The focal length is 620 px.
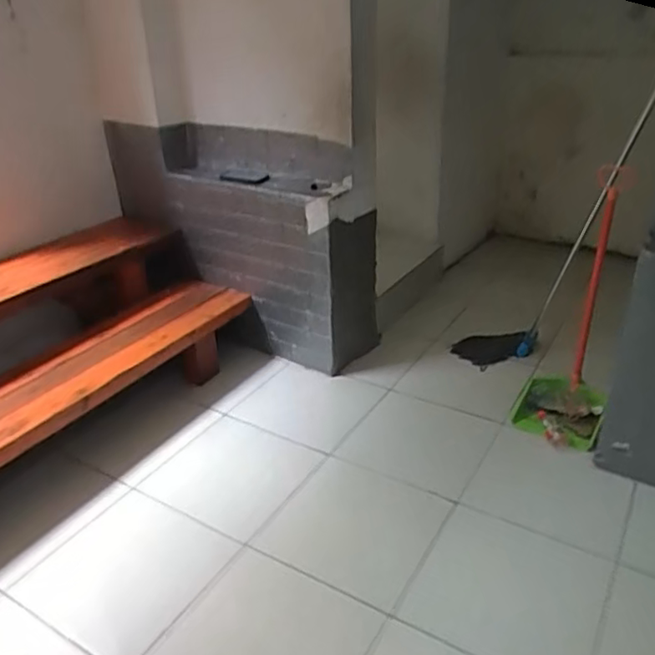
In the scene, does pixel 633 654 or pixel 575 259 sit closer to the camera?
pixel 633 654

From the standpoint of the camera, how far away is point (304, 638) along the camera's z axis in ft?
4.220

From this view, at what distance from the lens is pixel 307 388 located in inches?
80.32

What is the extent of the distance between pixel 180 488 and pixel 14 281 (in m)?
0.819

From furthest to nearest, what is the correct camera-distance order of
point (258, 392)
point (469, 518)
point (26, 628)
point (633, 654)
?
point (258, 392) > point (469, 518) > point (26, 628) > point (633, 654)

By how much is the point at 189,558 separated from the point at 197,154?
3.782 feet

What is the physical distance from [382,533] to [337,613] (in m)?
0.241

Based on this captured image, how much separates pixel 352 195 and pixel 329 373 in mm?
640

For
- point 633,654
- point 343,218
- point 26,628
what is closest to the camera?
point 633,654

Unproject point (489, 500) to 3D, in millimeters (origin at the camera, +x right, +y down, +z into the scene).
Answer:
(412, 442, 1572)

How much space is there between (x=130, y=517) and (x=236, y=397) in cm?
51.8

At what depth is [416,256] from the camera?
239.4cm

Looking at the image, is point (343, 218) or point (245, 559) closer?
point (245, 559)

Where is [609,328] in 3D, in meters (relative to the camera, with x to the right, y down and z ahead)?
(0.818, 0.004, 1.789)

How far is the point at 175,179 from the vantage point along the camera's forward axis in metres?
2.067

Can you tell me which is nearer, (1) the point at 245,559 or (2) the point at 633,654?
(2) the point at 633,654

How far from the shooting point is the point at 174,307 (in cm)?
204.4

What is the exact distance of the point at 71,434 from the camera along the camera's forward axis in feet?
6.265

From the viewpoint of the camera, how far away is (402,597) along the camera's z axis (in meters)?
1.365

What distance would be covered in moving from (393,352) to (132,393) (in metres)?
0.893

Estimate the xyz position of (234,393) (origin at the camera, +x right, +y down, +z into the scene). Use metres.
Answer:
(-0.303, 0.213, 2.008)

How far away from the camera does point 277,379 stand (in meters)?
2.083

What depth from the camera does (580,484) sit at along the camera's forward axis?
1.568m
